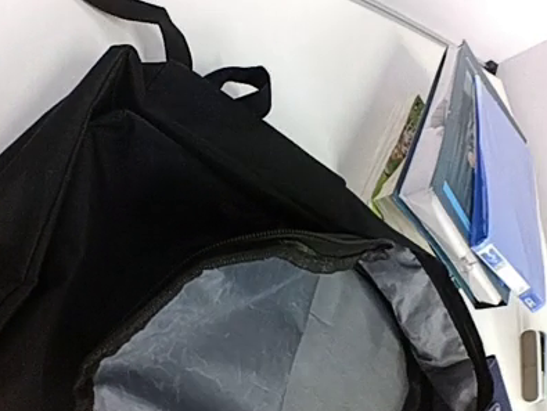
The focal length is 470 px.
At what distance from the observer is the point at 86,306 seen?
0.22 metres

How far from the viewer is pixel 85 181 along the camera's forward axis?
0.24 meters

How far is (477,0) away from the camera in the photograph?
653 mm

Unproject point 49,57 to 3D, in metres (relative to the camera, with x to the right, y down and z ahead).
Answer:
(-0.163, -0.108, 0.306)

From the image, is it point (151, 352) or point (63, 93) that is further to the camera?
point (63, 93)

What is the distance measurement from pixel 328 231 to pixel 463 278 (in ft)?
0.61

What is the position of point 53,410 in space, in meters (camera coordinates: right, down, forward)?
(-0.102, 0.095, 0.189)

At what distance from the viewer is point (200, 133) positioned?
303 mm

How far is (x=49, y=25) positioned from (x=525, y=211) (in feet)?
1.66

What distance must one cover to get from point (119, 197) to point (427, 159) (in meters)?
0.26

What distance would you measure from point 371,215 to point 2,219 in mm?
255

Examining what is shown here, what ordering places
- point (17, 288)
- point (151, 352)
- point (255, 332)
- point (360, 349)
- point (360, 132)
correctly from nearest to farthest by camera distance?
point (17, 288)
point (151, 352)
point (255, 332)
point (360, 349)
point (360, 132)

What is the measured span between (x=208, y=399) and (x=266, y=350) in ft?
0.20

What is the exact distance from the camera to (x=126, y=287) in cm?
24.4

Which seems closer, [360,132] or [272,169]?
[272,169]

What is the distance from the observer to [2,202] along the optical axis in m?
0.21

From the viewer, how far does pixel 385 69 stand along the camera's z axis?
0.56 metres

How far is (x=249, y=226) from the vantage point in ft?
1.05

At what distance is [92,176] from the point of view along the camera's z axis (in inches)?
9.68

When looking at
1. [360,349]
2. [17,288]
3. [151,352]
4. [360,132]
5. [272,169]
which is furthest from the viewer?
[360,132]

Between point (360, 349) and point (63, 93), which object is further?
point (360, 349)

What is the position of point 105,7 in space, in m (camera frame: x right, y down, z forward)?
(-0.134, -0.159, 0.339)

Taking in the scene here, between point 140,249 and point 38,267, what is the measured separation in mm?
68
